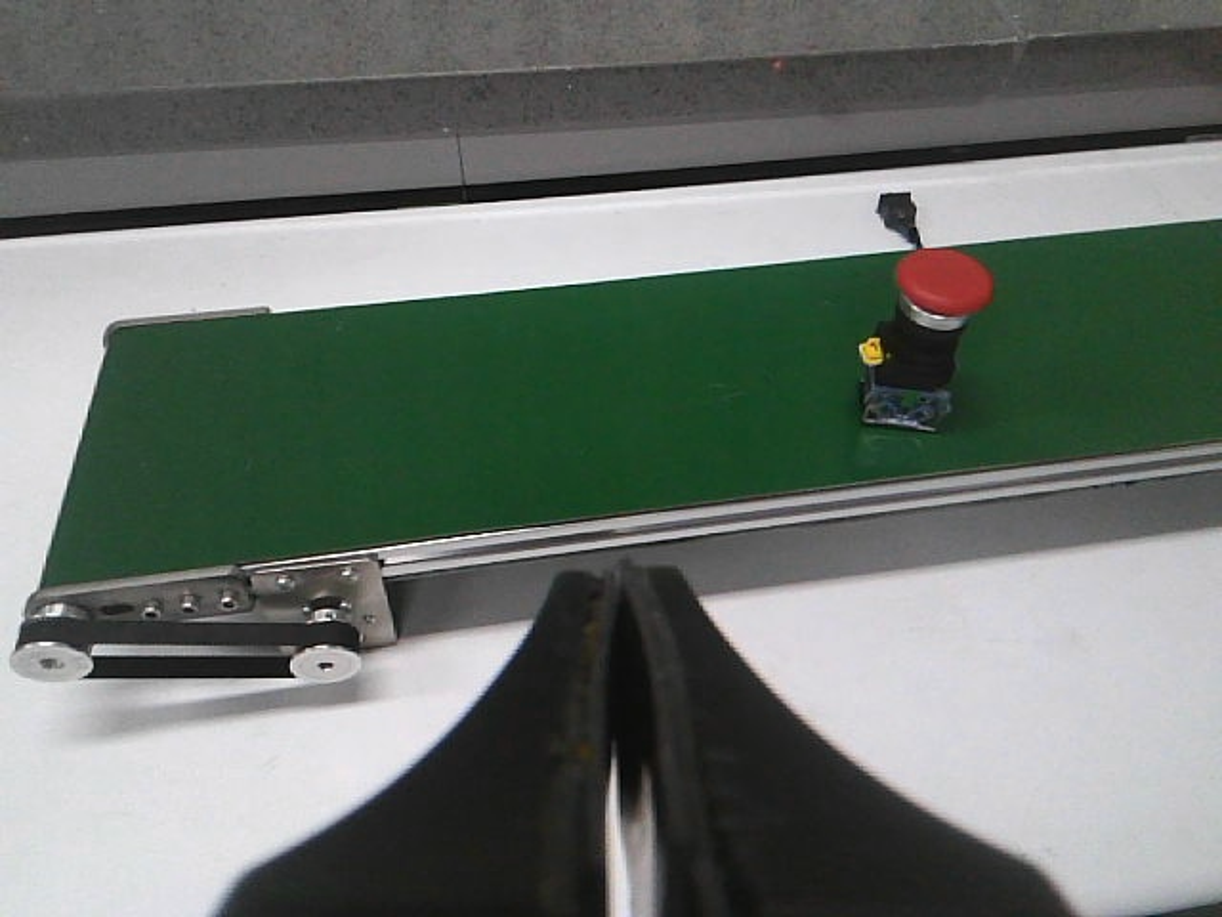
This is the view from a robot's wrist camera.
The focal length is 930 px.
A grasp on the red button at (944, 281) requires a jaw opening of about 37mm.
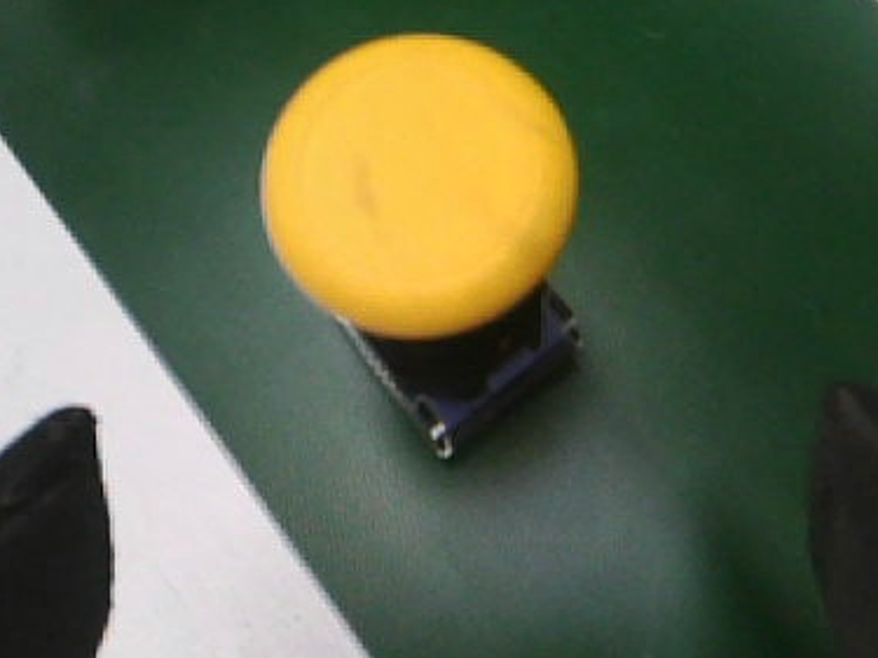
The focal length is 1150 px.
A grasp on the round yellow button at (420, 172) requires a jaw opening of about 39mm.
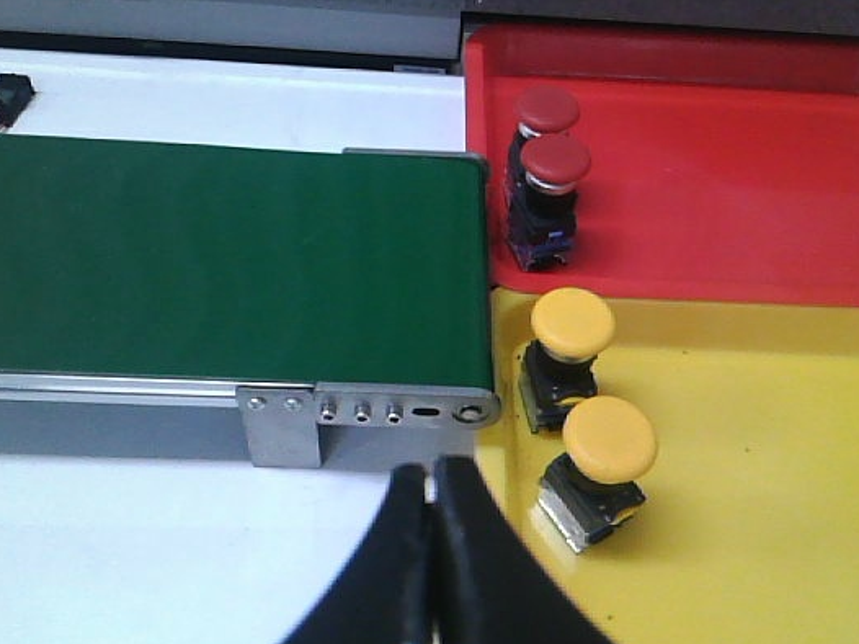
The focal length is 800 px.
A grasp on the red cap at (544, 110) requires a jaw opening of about 35mm.
